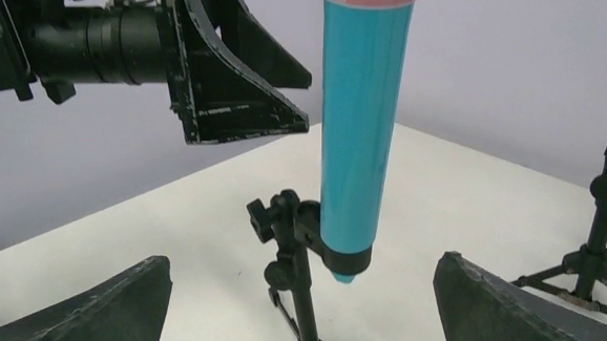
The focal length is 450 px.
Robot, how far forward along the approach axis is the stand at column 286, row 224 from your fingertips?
9.3 centimetres

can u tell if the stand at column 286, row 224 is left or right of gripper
left

